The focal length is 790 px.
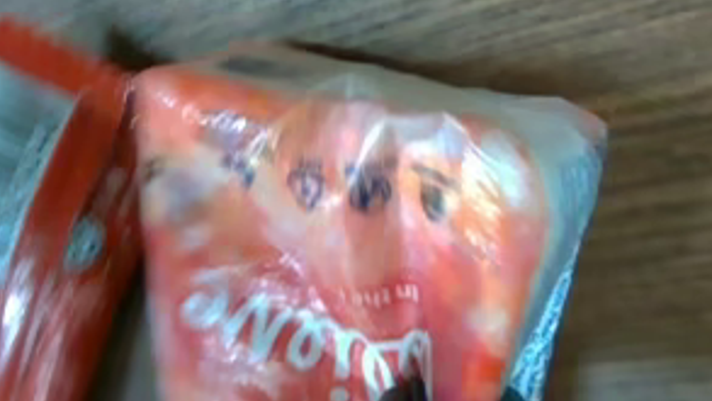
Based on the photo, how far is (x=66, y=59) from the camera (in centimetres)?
12.3

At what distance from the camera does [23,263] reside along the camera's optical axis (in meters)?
0.129

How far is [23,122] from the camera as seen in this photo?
125 mm

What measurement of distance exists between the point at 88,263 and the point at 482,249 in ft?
0.233

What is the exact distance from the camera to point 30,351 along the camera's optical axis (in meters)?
0.134

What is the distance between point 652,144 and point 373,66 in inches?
1.45

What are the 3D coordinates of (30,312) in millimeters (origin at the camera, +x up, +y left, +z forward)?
(-17, 50, 131)

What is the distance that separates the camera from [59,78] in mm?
123

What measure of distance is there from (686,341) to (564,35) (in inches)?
1.67

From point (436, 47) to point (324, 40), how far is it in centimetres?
1.7

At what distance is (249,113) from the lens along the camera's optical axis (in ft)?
0.324

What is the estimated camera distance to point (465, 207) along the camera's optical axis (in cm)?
8.4

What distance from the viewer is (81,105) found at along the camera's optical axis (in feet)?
0.403

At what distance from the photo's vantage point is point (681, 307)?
9.8cm

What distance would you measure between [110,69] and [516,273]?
7.2 cm

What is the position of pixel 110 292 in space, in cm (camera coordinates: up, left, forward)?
(-1.4, 3.8, 13.3)

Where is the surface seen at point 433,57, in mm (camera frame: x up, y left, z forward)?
(19, -11, 104)

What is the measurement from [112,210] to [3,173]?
1.7cm
